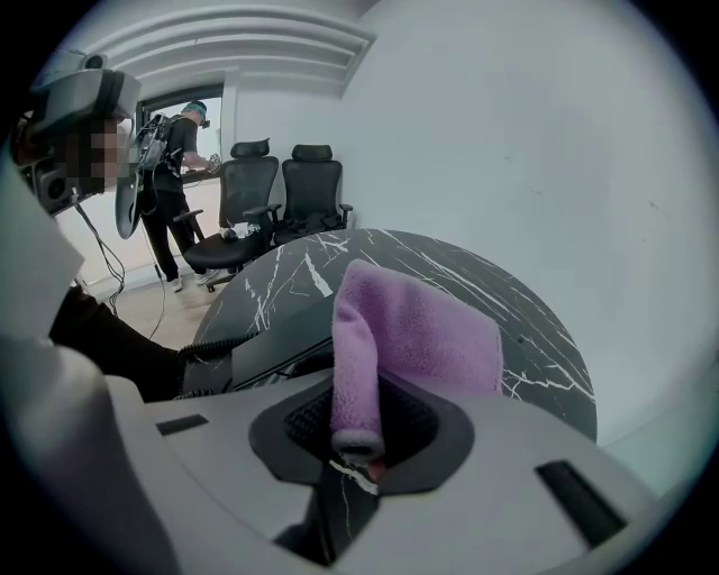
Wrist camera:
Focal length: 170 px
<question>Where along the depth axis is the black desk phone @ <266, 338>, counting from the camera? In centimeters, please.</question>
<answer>Around 15.3cm.</answer>
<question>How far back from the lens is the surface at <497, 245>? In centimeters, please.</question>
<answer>The camera is 50.3cm from the surface at <497, 245>.</answer>
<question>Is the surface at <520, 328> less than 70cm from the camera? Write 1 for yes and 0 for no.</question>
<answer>1</answer>
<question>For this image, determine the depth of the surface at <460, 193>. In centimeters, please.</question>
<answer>Roughly 57.6cm from the viewpoint.</answer>
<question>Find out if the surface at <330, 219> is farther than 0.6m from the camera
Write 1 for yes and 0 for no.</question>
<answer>1</answer>
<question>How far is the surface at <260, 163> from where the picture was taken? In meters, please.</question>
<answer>It's roughly 0.972m from the lens.</answer>
